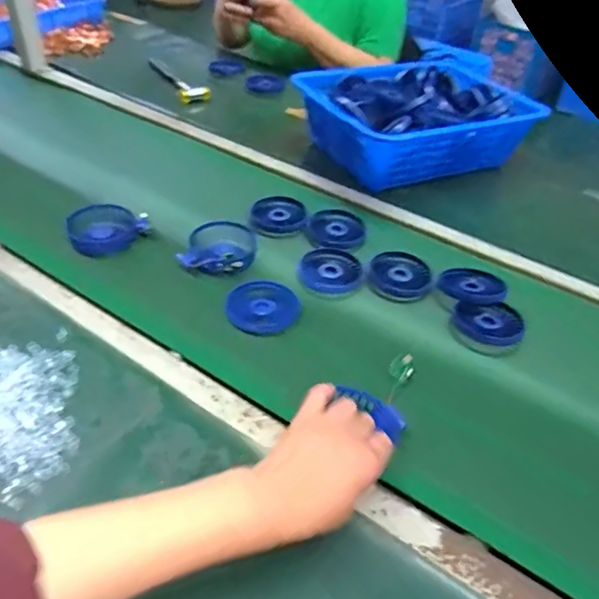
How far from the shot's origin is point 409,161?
0.860 m

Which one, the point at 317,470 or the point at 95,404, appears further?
the point at 95,404

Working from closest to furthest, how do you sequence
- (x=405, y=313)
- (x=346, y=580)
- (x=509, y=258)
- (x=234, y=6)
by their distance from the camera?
(x=346, y=580) → (x=405, y=313) → (x=509, y=258) → (x=234, y=6)

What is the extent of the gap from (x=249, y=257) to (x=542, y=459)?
0.416 metres

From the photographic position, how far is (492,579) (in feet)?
1.474

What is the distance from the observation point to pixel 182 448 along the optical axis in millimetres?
512

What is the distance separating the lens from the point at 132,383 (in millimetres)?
556

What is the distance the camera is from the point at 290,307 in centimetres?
65.9

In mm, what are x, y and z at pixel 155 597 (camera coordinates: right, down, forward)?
(-110, 228, 417)

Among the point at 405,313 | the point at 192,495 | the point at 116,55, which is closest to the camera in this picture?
the point at 192,495

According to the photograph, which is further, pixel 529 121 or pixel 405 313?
pixel 529 121

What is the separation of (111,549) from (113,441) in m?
0.187

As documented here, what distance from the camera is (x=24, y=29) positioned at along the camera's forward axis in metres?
1.105

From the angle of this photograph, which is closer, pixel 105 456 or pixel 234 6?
pixel 105 456

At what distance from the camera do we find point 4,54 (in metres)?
1.215

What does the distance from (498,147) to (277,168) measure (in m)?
0.383

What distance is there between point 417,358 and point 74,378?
38.3cm

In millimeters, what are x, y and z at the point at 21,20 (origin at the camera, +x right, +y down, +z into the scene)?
(-558, -559, 1091)

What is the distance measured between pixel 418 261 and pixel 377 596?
44.8 cm

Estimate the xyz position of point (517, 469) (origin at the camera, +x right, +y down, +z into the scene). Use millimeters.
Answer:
(221, 173, 552)

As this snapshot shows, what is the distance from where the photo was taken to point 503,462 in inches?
22.03

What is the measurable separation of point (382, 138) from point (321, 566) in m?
0.599

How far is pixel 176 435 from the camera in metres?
0.521
